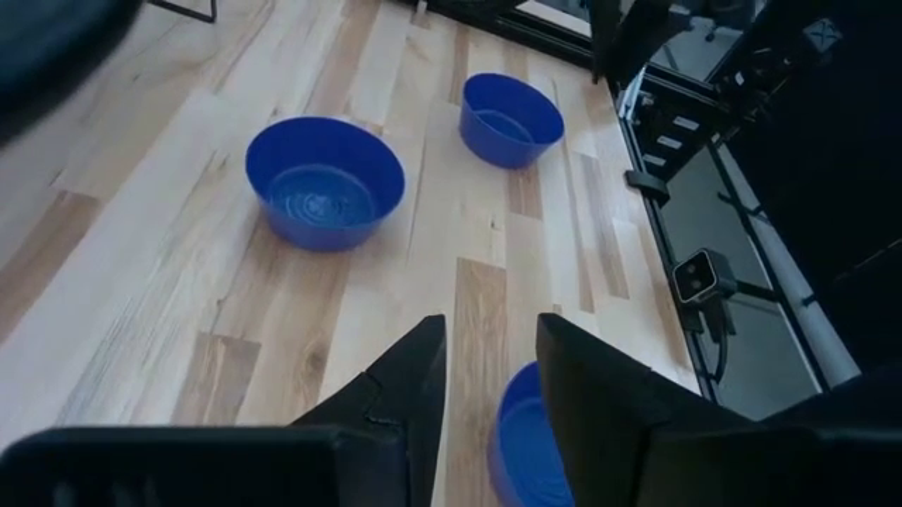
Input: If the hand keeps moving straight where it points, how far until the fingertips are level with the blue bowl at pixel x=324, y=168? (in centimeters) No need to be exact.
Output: 32 centimeters.
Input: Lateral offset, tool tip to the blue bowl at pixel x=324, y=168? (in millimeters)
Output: 128 millimeters to the left.
